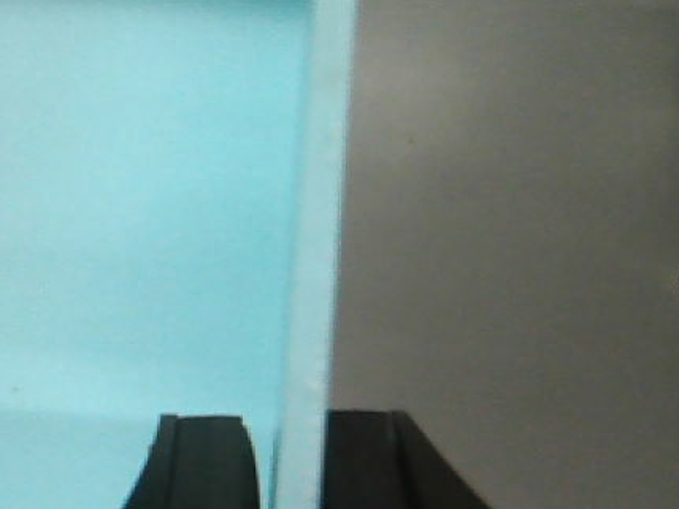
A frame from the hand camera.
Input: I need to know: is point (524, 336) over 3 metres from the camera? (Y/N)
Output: N
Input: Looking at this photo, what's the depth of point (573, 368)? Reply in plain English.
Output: Approximately 1.37 metres.
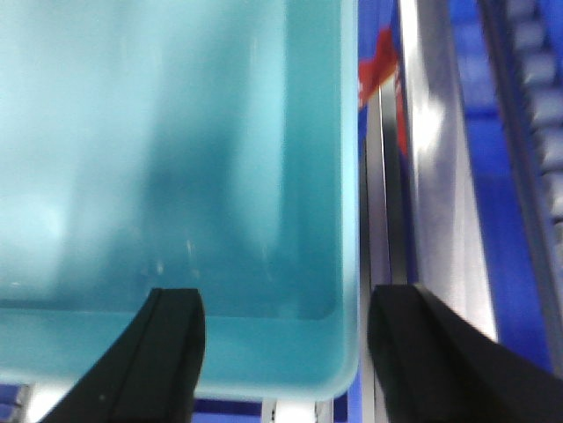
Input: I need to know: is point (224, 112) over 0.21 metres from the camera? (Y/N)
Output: Y
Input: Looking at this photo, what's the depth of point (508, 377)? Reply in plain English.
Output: Approximately 0.07 metres.
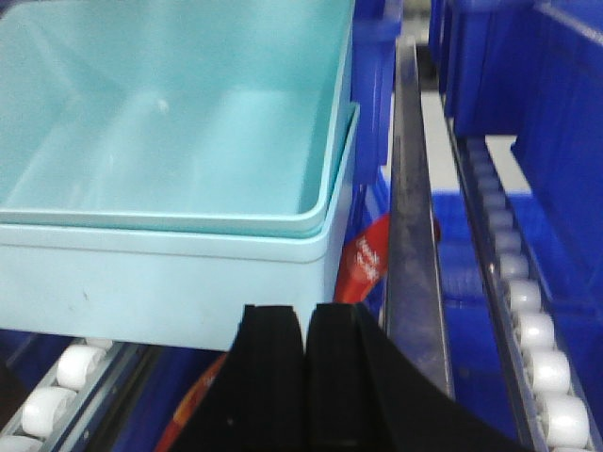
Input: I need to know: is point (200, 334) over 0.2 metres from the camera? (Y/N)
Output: Y
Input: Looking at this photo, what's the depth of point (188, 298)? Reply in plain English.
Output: Approximately 0.28 metres.
